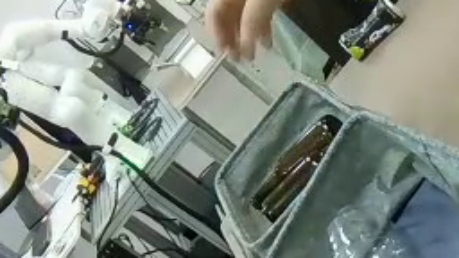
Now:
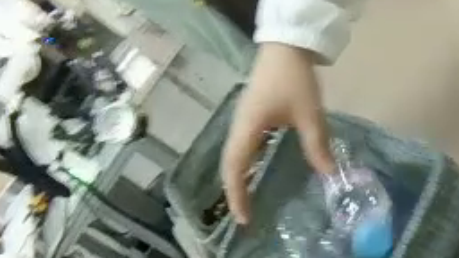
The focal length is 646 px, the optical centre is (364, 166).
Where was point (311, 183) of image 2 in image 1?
[365, 194]
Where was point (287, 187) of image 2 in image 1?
[340, 196]
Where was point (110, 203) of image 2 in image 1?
[160, 189]
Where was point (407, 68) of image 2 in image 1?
out of view
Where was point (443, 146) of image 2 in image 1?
out of view
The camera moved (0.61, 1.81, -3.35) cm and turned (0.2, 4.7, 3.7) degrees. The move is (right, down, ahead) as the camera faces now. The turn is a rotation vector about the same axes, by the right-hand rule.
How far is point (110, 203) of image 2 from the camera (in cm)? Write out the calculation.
Same point in image 1: (160, 189)
Lens distortion: too large to triangulate
Depth ≈ 226.0 cm
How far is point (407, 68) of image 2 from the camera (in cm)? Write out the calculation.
Same point in image 1: out of view, so can't triangulate
Depth ≈ 84.6 cm
